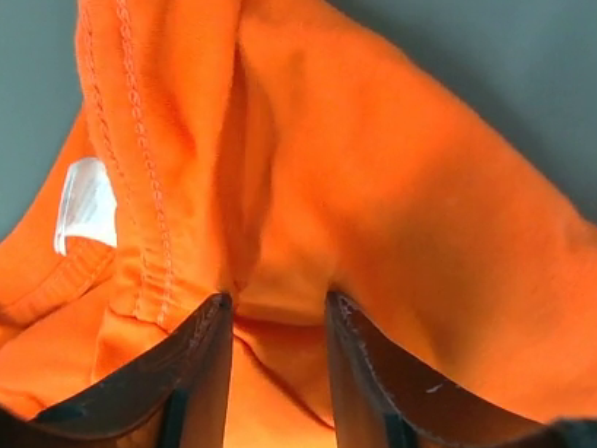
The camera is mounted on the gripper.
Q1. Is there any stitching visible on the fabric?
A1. Yes, there is.

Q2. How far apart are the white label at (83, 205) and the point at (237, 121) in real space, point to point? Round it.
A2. 2 inches

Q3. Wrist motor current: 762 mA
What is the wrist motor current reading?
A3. 762 mA

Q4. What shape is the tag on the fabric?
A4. Roughly rectangular

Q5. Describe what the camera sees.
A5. A piece of bright orange fabric with folds and a stitched edge lies on a plain grey-green surface. A small white tag sticks out from the fabric on the left. Two dark gripper fingers reach in from the bottom, close to the fabric.

